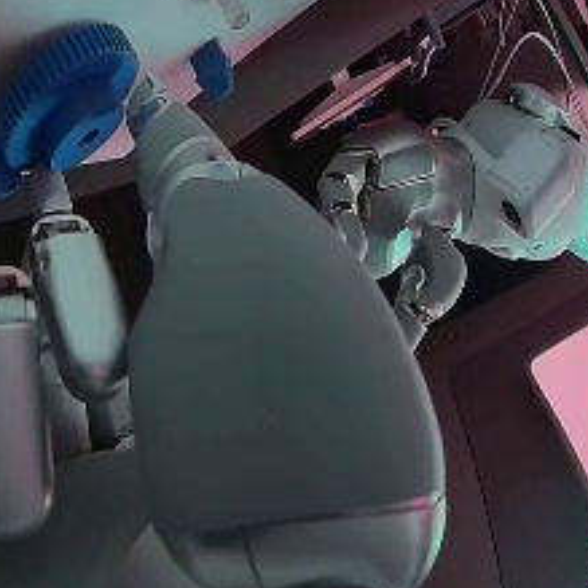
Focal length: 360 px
**Question:** Report the depth value at the spot at pixel [251, 63].
**Answer:** That's 25.3 centimetres.

**Question:** Locate a gear and estimate the distance from the camera (cm).
**Answer:** [63, 92], 9.1 centimetres

